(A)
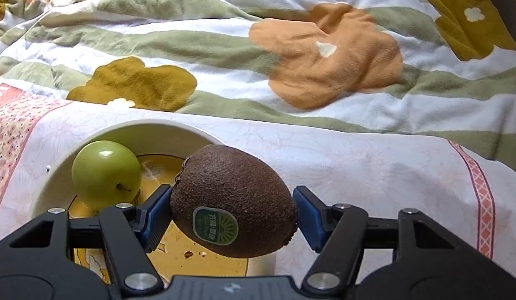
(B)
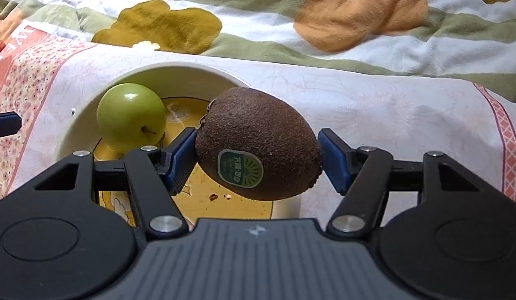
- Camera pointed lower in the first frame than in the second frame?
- no
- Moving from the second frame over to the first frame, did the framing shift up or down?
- up
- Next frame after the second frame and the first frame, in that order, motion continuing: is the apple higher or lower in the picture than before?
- lower
